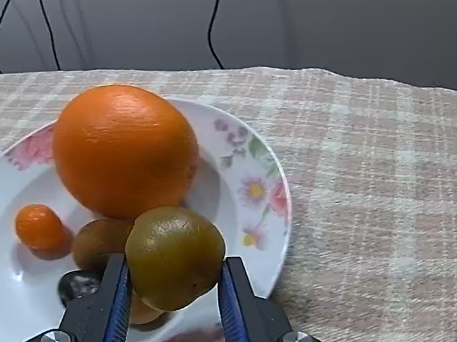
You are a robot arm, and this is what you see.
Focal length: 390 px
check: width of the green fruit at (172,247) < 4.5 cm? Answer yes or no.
Yes
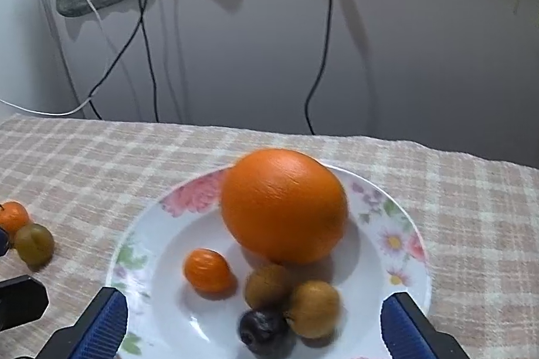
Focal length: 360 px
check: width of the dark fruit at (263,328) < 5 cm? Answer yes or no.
Yes
